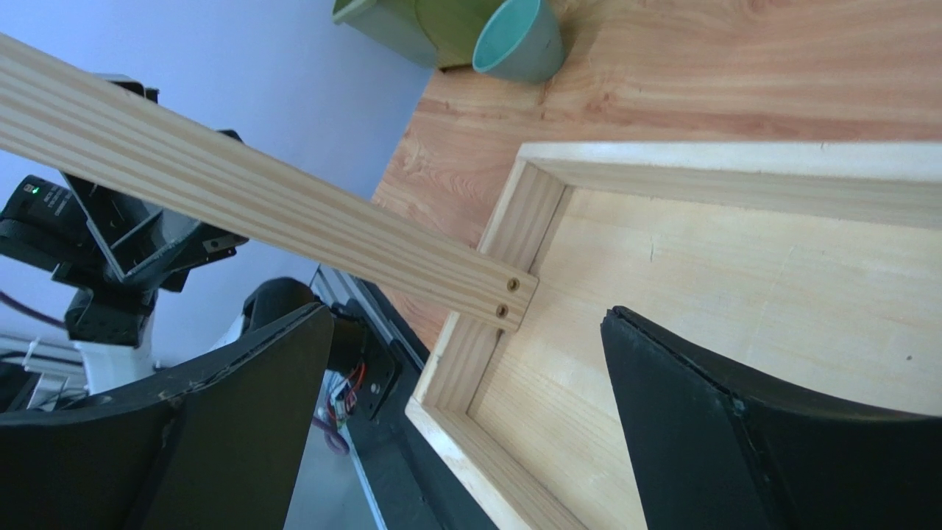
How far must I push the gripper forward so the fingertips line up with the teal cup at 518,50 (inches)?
13.6 in
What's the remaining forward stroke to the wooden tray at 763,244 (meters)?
0.084 m
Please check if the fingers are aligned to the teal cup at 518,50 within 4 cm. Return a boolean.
False
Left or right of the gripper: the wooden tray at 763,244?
Right
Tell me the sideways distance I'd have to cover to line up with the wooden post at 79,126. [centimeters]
Left 17.8 cm
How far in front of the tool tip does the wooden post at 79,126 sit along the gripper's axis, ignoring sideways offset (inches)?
4.1 in
